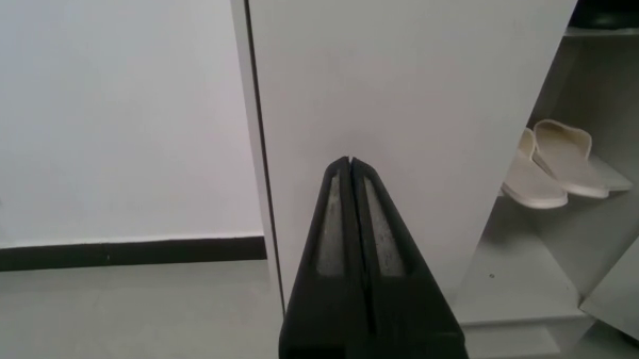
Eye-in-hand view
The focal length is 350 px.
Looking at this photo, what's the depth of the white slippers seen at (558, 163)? Looks like 0.513 m.
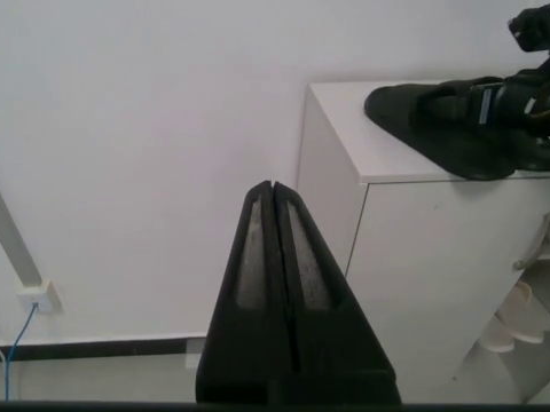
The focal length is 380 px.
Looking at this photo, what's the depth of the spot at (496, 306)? Looks like 0.618 m.
